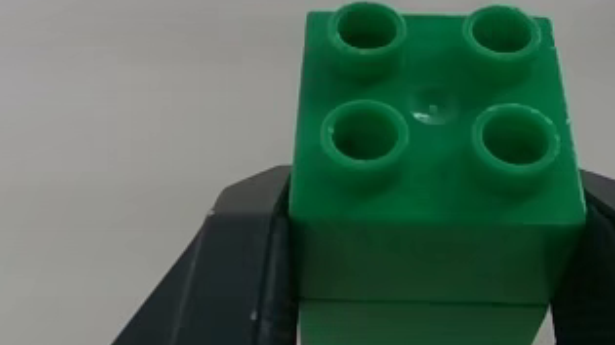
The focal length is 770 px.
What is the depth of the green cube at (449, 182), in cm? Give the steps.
True size ≈ 3.1 cm
Edges: (292, 179), (581, 186)
Size in the image = √((581 - 292)² + (186 - 179)²) = 289 px
Distance from the camera = focal length · true size / size in the image = 770 · 3.1 / 289 = 8.3 cm
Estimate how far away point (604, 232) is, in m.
0.08
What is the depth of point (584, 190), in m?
0.09
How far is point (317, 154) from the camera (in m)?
0.09
